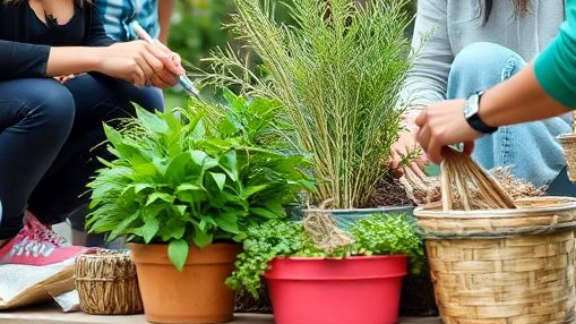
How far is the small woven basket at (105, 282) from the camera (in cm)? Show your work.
Endpoints: (74, 281), (138, 281)
Physical size ~ 14.5 cm
Size in pixels = 138 - 74 = 64 px
Focal length ~ 1710 px
Distance = focal length * physical size / size in pixels = 1710 * 14.5 / 64 = 387.4 cm
